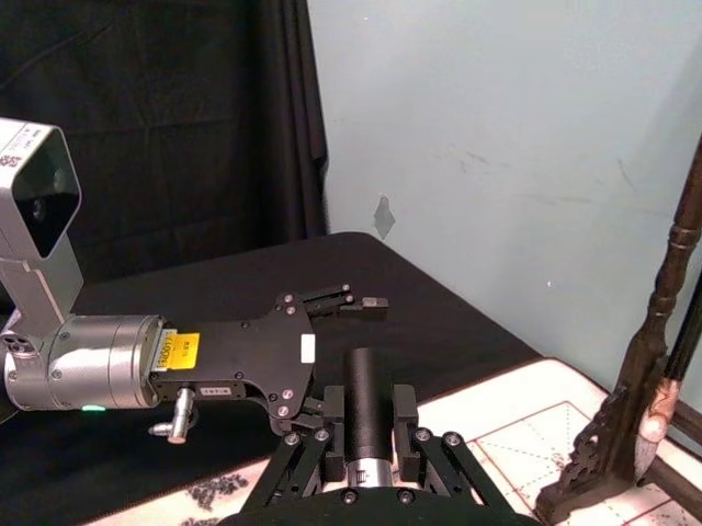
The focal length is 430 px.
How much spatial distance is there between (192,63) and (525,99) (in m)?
0.605

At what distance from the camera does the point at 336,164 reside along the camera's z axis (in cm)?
81.4

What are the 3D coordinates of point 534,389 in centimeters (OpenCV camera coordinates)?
(16.7, 11.4, 38.6)

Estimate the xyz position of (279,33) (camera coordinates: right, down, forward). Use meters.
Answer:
(-0.125, -0.417, 0.776)

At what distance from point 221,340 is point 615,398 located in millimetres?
236

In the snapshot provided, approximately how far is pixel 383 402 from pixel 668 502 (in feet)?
0.870

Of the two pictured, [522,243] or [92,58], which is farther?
[92,58]

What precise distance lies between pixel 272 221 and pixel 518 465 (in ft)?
2.386

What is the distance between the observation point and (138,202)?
2.575 ft

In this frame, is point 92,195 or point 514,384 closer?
point 514,384

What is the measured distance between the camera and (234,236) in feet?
3.001

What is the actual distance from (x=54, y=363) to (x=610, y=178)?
1.318 ft

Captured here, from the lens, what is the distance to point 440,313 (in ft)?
1.663

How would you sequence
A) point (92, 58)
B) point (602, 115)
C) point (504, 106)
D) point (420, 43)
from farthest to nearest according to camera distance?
point (92, 58), point (420, 43), point (504, 106), point (602, 115)

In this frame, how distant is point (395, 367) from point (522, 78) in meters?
0.297

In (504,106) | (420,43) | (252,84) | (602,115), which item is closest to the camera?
(602,115)

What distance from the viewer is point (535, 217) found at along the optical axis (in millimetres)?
412

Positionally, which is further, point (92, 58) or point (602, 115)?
point (92, 58)

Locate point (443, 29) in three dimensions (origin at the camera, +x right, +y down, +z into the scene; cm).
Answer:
(10.5, -25.8, 47.2)

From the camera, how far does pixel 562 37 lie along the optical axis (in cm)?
34.9

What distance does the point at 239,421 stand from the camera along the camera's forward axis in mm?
380

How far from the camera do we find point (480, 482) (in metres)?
0.126

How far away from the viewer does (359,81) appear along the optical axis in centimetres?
66.9
